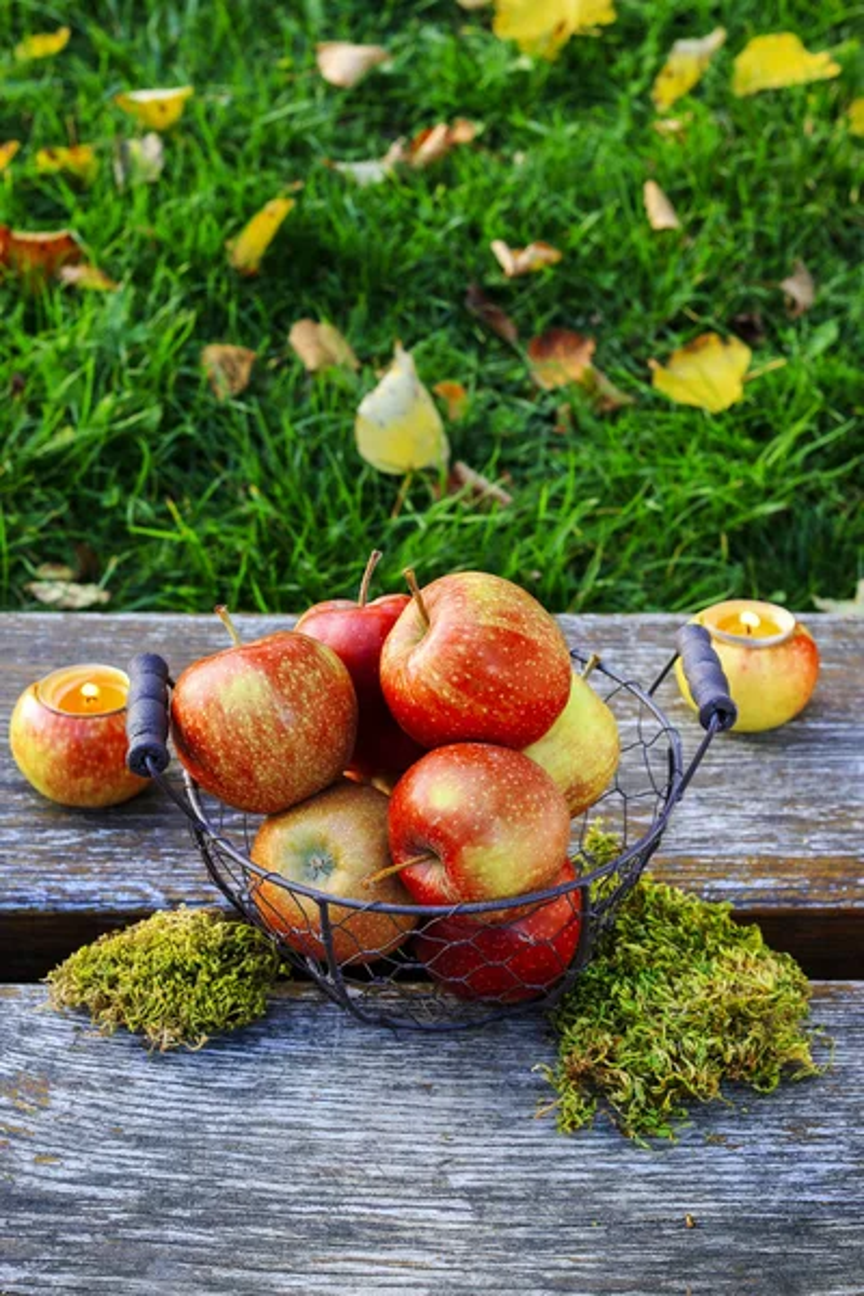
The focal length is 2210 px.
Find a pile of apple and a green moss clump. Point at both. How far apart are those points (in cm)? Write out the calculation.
Pile of apple: at (439, 765), depth ≈ 87.9 cm
Green moss clump: at (675, 1014), depth ≈ 90.1 cm
Gap in the image plane ≈ 14.0 cm
Depth gap = 90.1 - 87.9 = 2.2 cm
Straight-line distance = √(gap in the image plane² + depth gap²) = √(14.0² + 2.2²) = 14.2 cm
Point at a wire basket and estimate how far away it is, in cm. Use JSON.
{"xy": [454, 936], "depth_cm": 89.4}
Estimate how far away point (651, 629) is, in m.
1.18
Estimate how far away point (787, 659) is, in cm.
108.3
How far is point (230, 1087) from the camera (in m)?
0.89
